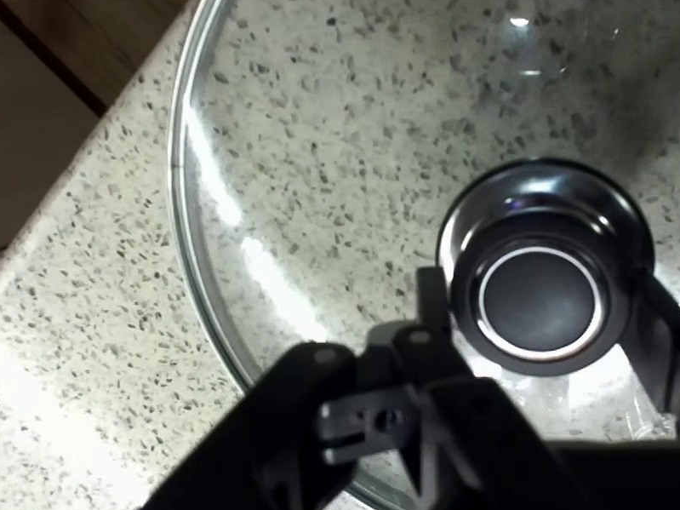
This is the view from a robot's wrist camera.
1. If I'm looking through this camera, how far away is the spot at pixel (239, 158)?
9.2 in.
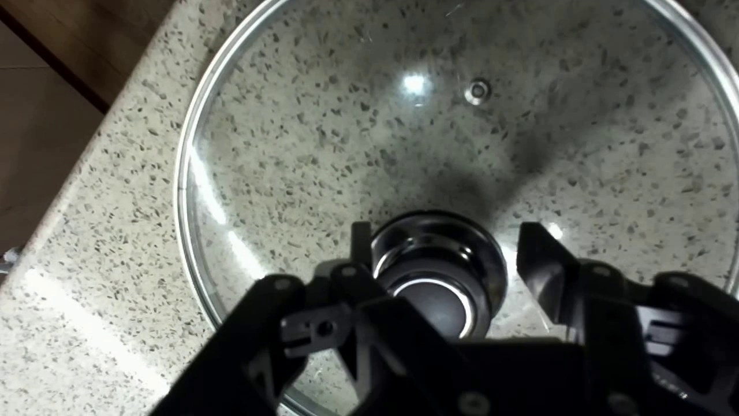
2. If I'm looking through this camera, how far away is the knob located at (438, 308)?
6.3 in.
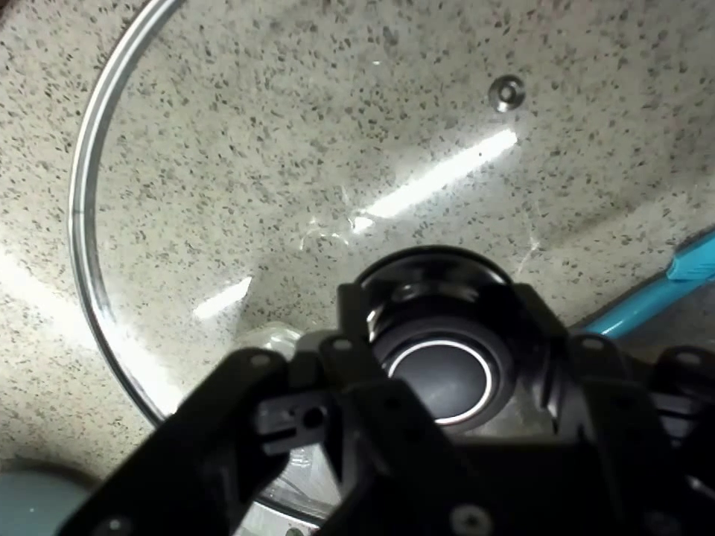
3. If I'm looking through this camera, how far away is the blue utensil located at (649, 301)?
12.8 in.
